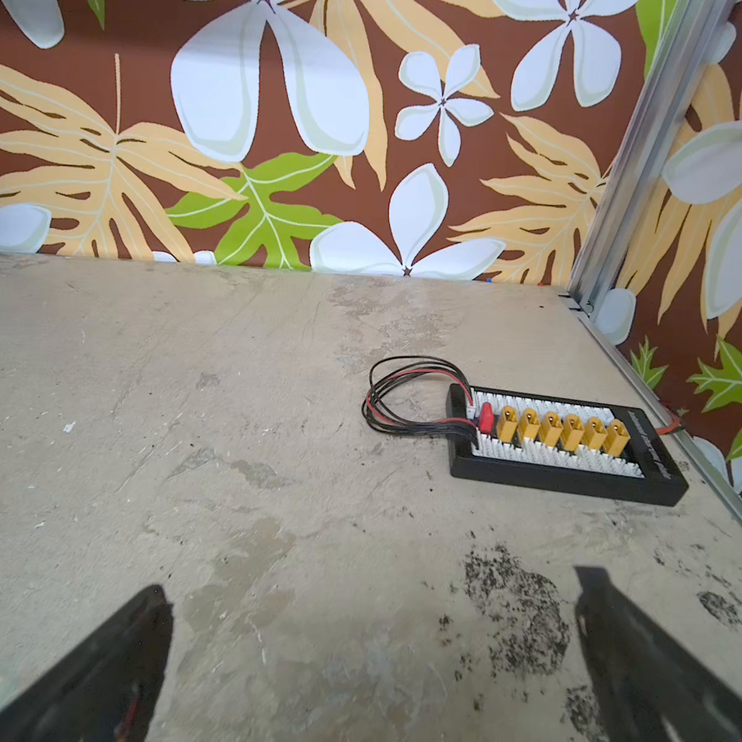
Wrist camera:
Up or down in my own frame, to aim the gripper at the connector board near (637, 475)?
Move down.
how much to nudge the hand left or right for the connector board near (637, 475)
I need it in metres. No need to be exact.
Something like 0.16 metres right.
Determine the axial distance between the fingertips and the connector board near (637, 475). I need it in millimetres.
Still 139 millimetres.
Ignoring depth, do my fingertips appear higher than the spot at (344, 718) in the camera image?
Yes.
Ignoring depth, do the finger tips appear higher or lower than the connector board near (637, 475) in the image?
The finger tips are lower in the image.
